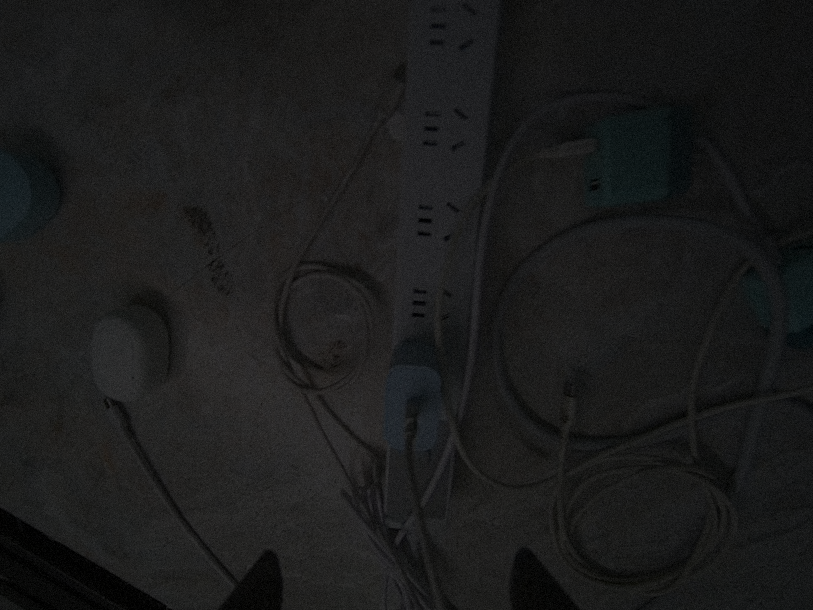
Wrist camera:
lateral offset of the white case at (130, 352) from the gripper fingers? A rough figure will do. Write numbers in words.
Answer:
left: seventeen centimetres
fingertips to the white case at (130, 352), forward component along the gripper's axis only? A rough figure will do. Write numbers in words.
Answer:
sixteen centimetres
